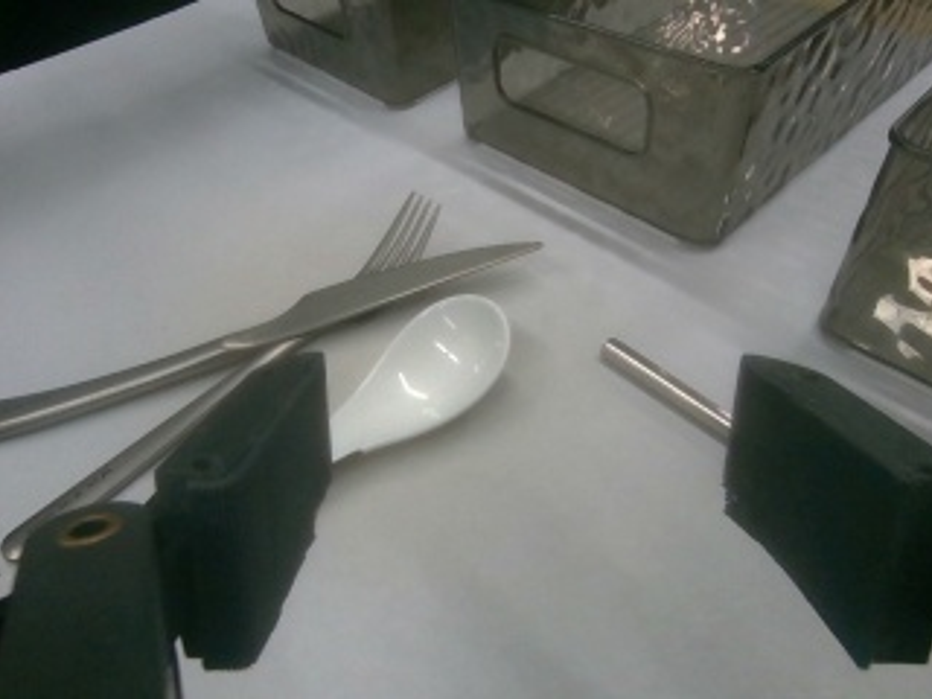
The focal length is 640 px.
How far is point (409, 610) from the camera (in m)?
0.177
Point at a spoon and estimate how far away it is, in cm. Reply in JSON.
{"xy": [435, 371], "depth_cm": 21.6}
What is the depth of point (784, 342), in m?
0.226
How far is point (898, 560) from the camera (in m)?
0.067
